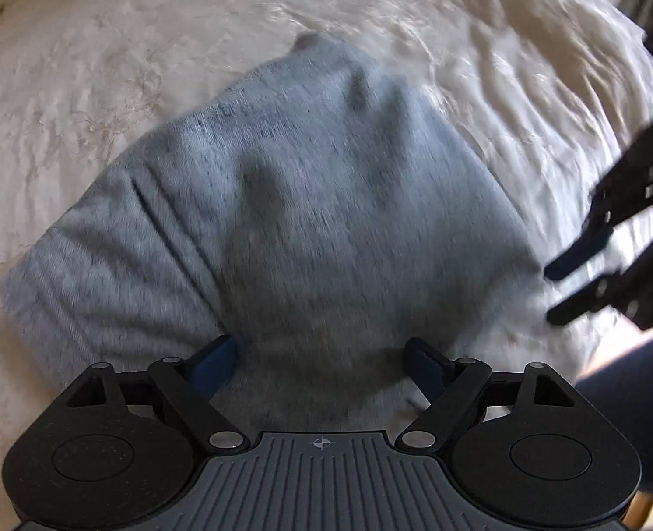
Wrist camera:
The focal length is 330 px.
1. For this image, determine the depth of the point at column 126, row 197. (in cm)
13.7 centimetres
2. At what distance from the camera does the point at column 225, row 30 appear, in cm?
26.5 centimetres
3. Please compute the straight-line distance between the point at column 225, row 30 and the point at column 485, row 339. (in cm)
36.0 centimetres
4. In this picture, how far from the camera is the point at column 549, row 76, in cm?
25.9 centimetres
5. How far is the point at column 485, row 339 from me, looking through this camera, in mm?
165 millimetres
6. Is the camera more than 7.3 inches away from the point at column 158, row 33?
Yes
